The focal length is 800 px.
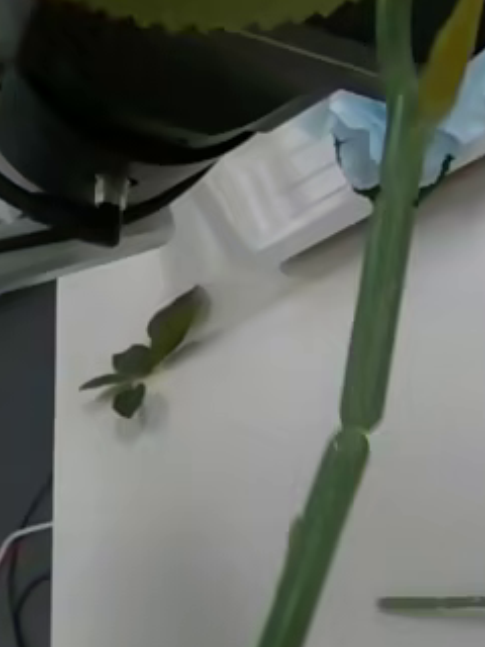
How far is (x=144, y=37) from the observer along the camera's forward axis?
182 millimetres

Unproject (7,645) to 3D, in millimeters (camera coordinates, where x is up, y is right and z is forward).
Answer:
(-663, -484, 1540)

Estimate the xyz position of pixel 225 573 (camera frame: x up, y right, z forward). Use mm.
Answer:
(-145, -10, 448)

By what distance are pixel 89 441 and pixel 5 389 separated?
1808 millimetres

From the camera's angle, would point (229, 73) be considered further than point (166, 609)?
No

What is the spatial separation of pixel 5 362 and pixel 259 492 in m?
2.083

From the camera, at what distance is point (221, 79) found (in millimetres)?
193

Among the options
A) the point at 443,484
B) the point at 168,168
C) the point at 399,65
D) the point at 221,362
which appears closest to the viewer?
the point at 399,65

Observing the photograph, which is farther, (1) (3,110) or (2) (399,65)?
(1) (3,110)

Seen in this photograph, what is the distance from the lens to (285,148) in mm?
792

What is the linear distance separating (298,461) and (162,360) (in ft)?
0.615

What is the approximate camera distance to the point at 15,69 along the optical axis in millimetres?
209

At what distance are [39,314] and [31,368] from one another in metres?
0.284

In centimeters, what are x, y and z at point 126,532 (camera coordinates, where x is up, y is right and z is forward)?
(-13.8, -7.7, 51.0)

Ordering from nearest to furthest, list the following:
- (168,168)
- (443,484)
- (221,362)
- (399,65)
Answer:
(399,65) < (168,168) < (443,484) < (221,362)

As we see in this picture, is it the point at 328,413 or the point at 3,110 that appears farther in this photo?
the point at 328,413

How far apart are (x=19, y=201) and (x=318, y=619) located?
0.908 ft

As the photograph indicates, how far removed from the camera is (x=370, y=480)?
453 mm

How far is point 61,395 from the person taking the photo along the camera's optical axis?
0.673m

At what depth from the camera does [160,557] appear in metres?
0.480

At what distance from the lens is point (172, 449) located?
55.0 centimetres

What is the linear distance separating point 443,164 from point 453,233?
5.2cm

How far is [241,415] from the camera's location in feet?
1.787
